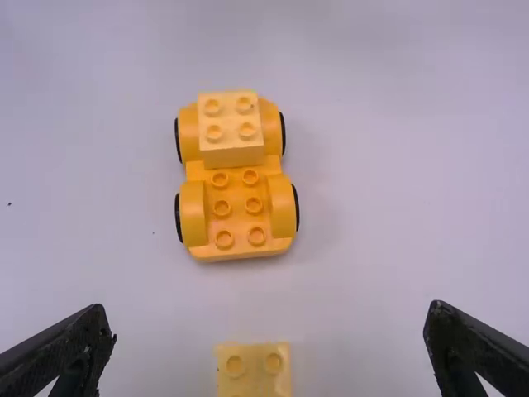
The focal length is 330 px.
- Would moving the gripper 2 inches in its pointing direction leave it still before the yellow car?
[A] No
[B] Yes
- [B] Yes
- Gripper frame: the yellow car's up/down offset from the tool axis?
- 0.2 inches up
- teleop check: sideways distance from claw to the yellow car?
- 0.6 inches to the left
